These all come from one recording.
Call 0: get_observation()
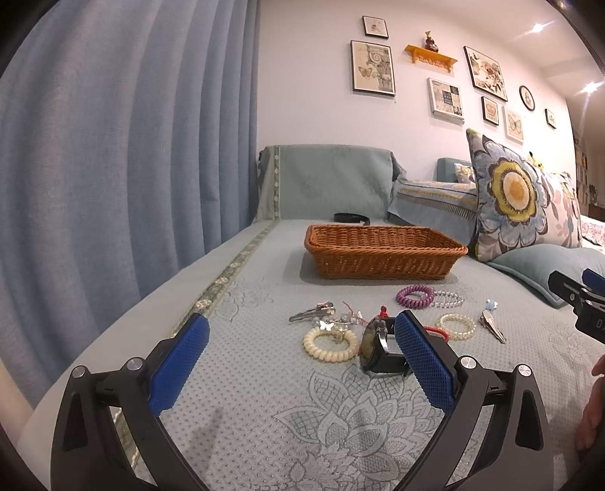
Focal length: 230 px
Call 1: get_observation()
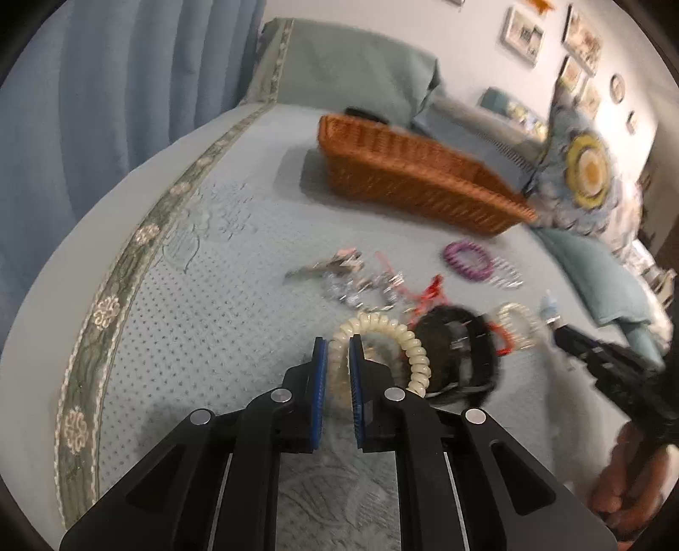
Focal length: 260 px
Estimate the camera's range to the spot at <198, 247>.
0.182 m
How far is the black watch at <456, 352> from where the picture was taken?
0.116 m
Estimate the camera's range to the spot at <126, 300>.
0.134 m
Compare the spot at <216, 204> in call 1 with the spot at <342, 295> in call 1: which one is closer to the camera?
The spot at <342, 295> in call 1
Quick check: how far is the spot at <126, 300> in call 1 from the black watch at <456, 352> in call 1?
0.205 m
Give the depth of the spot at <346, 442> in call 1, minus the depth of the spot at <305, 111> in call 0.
-1.218 m
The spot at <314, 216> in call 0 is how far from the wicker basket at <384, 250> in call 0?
0.955 m
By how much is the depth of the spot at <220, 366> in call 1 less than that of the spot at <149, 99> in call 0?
0.255 m
